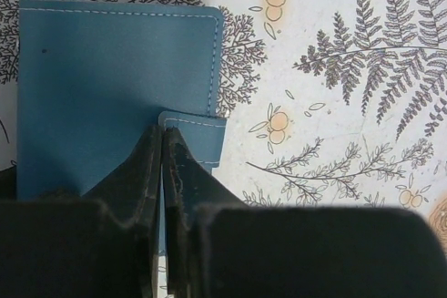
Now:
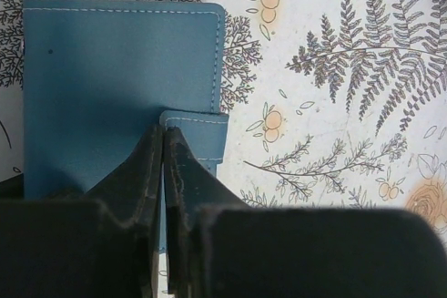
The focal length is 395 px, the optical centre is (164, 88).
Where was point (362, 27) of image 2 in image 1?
[381, 25]
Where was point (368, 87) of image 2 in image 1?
[387, 89]
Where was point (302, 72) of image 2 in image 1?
[312, 72]
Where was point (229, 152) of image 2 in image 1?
[230, 153]
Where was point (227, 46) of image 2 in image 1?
[228, 45]
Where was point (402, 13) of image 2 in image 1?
[430, 10]
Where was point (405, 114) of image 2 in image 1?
[431, 118]
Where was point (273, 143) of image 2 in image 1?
[279, 145]
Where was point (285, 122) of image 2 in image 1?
[292, 124]
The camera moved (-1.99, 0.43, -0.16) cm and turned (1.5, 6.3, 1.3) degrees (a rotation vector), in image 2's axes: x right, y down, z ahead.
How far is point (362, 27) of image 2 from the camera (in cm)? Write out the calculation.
Match in image 1: (381, 25)
Lens distortion: small
Without the rotation = (381, 25) rotated by (-1.5, -6.3, -1.3) degrees = (326, 34)
Disparity in x = 326 - 362 = -36 px
Pixels from centre = 326 - 164 = 162 px
Depth = (focal length * move right - pixels from centre * move ahead) / disparity = (395 * (-1.99) - 162 * (-0.16)) / (-36) = (-786.05 - (-25.92)) / (-36) = -760.13 / (-36) = 21.1 cm
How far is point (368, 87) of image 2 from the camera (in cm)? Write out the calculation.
Match in image 1: (387, 89)
Lens distortion: small
Without the rotation = (387, 89) rotated by (-1.5, -6.3, -1.3) degrees = (333, 95)
Disparity in x = 333 - 368 = -35 px
Pixels from centre = 333 - 164 = 169 px
Depth = (focal length * move right - pixels from centre * move ahead) / disparity = (395 * (-1.99) - 169 * (-0.16)) / (-35) = (-786.05 - (-27.04)) / (-35) = -759.01 / (-35) = 21.7 cm
